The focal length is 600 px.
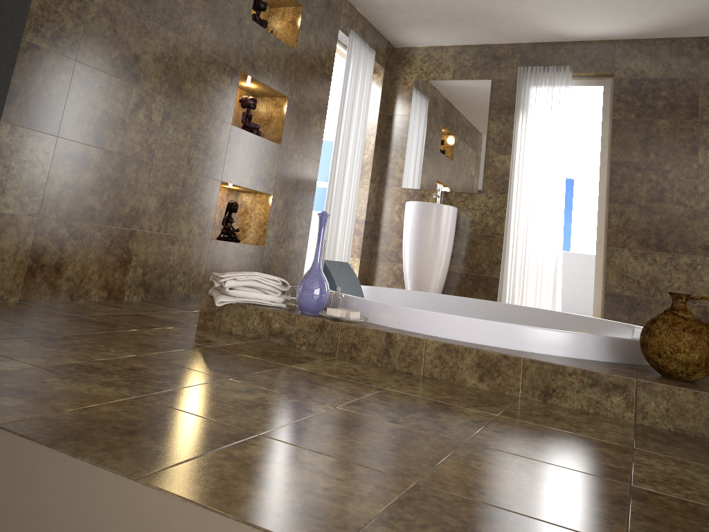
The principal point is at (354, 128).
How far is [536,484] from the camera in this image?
1.12 metres

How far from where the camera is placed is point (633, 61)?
510 cm

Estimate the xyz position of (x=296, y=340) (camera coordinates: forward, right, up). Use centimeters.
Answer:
(230, -22, -82)

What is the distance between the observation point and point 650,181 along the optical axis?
4.82 m

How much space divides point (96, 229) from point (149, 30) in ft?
3.41

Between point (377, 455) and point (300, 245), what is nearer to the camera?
point (377, 455)

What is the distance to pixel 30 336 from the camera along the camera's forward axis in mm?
1850

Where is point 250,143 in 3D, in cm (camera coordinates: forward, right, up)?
(394, -69, -10)

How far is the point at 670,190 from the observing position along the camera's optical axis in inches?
187

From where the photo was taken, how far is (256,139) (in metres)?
4.00

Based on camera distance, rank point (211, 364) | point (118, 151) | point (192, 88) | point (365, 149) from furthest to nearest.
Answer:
1. point (365, 149)
2. point (192, 88)
3. point (118, 151)
4. point (211, 364)

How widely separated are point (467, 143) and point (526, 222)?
0.89m

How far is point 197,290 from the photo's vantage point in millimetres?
3513

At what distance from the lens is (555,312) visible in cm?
362

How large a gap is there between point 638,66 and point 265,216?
3363 millimetres

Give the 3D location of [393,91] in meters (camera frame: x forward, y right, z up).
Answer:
(6.01, 0.39, 0.37)

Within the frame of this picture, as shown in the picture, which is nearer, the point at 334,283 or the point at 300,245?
the point at 334,283

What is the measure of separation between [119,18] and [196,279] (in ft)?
5.08

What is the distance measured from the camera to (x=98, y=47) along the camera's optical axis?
2.84 m

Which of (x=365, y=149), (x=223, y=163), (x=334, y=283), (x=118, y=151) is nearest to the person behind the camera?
(x=118, y=151)

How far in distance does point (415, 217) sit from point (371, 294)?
1.64m

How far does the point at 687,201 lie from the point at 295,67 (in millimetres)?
3215

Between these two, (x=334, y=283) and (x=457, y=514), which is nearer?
(x=457, y=514)
